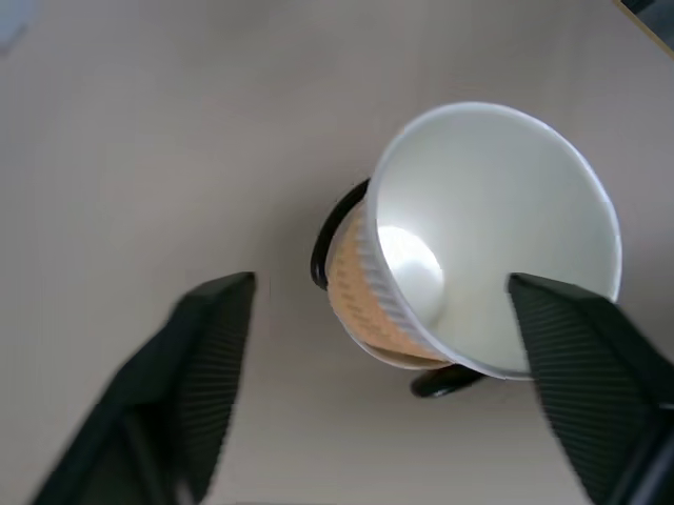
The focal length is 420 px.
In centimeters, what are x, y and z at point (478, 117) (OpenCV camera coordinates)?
(4.6, -4.5, 13.5)

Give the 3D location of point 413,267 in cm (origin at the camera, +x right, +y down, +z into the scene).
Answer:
(3.4, 0.6, 18.5)

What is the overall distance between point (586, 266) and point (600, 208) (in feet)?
0.061

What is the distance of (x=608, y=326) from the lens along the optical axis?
2.73 inches

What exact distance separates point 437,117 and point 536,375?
83 millimetres

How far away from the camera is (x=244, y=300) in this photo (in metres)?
0.094

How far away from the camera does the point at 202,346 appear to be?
2.68 inches

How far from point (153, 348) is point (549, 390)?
0.248ft

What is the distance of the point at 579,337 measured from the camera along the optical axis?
73 millimetres

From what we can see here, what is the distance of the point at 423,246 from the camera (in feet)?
0.599

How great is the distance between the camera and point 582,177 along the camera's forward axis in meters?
0.131

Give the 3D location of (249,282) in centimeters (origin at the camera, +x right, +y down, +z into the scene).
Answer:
(-2.1, 0.7, 9.8)

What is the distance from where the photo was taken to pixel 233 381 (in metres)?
0.085

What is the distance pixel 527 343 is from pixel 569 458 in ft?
0.082

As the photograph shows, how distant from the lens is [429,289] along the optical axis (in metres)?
0.189

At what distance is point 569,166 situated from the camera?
0.133 m

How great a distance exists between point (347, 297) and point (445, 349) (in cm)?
7.1

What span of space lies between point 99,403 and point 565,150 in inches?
5.57
